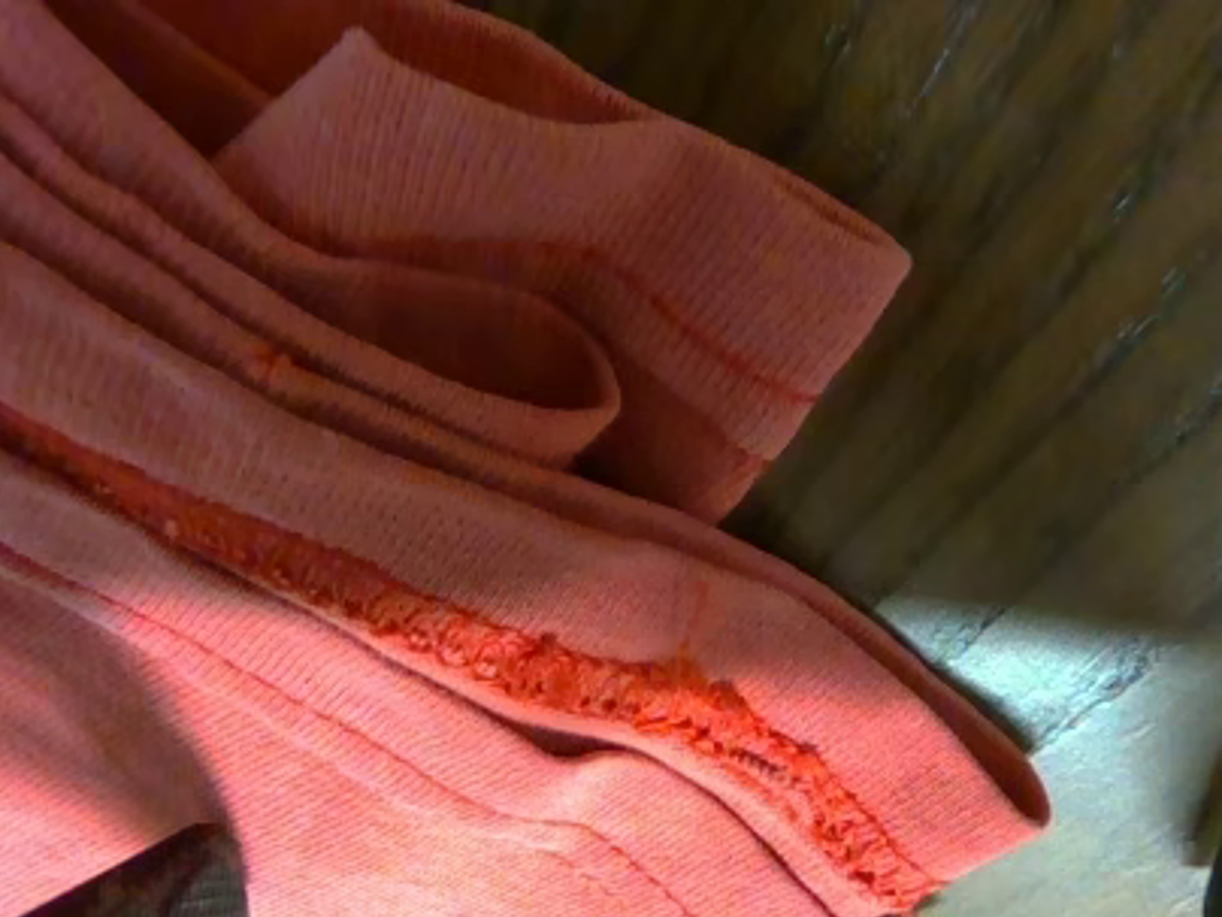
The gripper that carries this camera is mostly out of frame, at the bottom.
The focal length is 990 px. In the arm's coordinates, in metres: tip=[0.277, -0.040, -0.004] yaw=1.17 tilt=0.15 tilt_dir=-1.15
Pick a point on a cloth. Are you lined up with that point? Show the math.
Cloth: pixel (307, 337)
Spot straight below the gripper: (716, 892)
Error right in the picture ≈ -0.023 m
Error up in the picture ≈ 0.059 m
Picture right, in the arm's axes = (cos(yaw), sin(yaw)) = (cos(1.17), sin(1.17)) = (0.390, 0.921)
Picture up, in the arm's axes = (-sin(yaw), cos(yaw)) = (-0.921, 0.390)
Move = error right × picture right + error up × picture up = -0.023 × (0.390, 0.921) + 0.059 × (-0.921, 0.390) = (-0.063, 0.002) m
Goal = tip + move = (0.277, -0.040) + (-0.063, 0.002) = (0.214, -0.038) m
Length of the move = √((-0.063)² + 0.002²) = 0.063 m
Lined up (within 0.02 m)? 0.063 ≥ 0.02, so no
